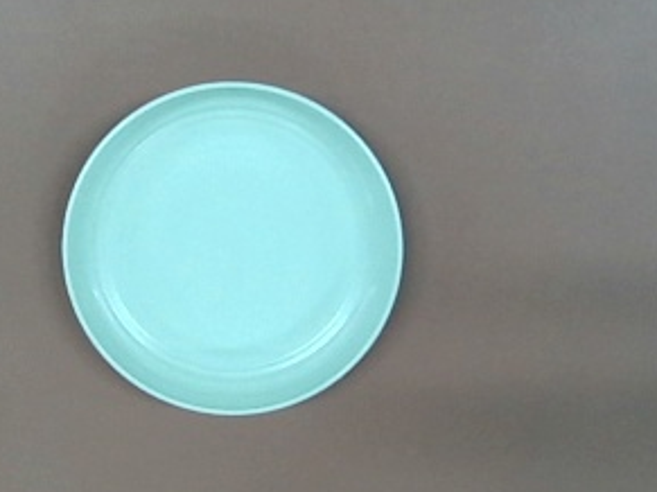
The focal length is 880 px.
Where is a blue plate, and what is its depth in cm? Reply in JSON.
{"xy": [233, 229], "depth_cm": 52.6}
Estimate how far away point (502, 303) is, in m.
0.539
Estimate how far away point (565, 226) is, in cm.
52.9
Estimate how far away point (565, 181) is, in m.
0.523
